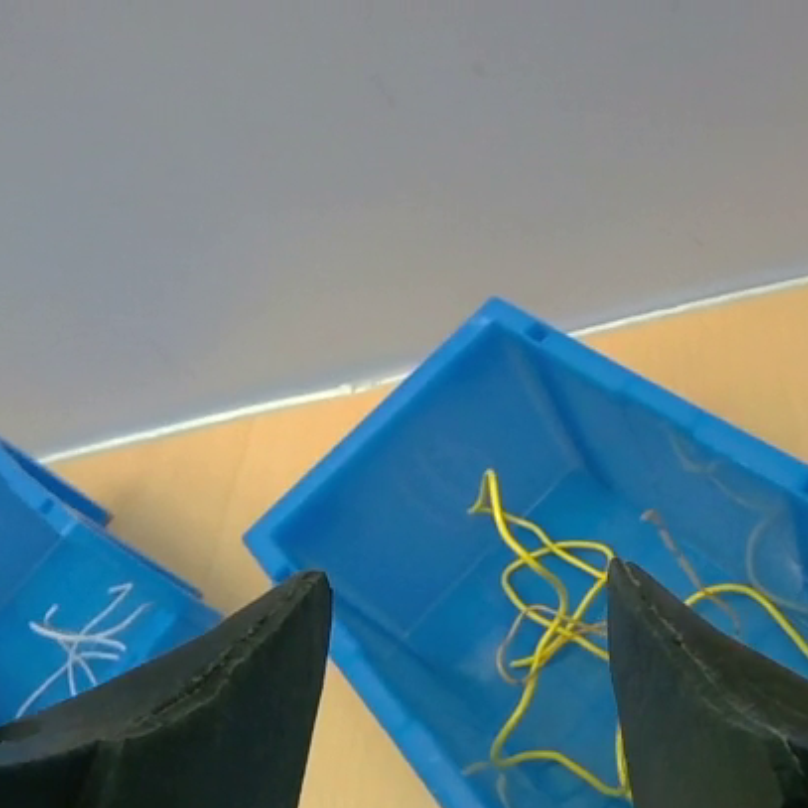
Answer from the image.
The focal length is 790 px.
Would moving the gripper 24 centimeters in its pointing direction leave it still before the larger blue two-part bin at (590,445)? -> No.
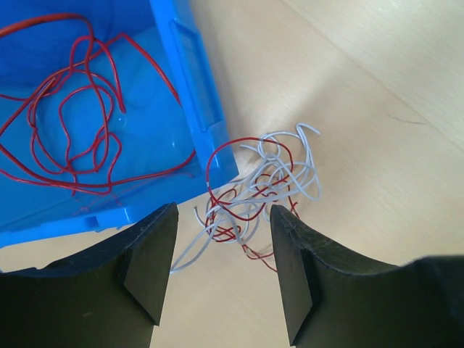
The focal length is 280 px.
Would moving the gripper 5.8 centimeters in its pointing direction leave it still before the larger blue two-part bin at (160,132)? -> Yes.
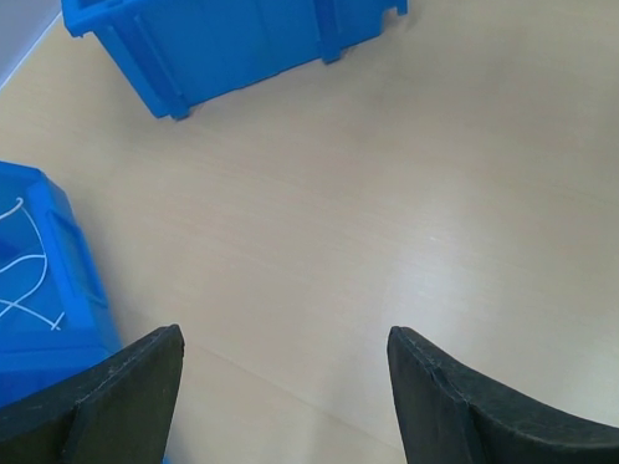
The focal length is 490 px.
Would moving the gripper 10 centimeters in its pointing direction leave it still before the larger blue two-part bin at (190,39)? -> Yes.
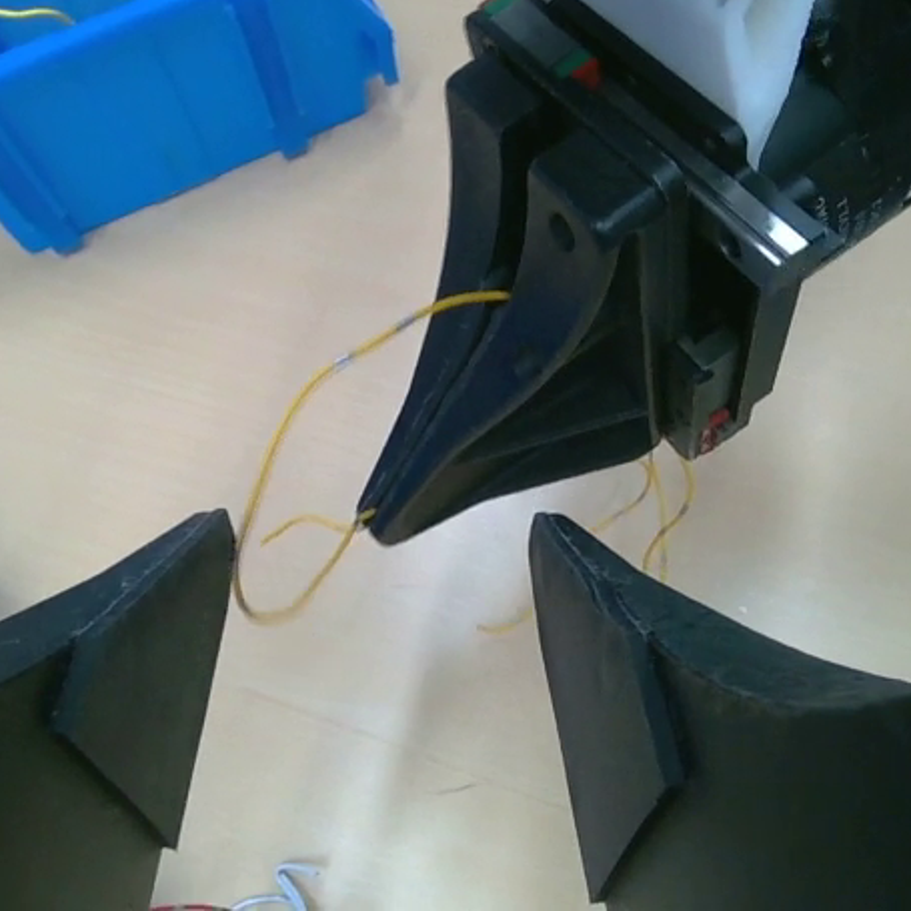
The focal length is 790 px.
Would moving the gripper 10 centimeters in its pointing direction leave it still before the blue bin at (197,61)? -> Yes.
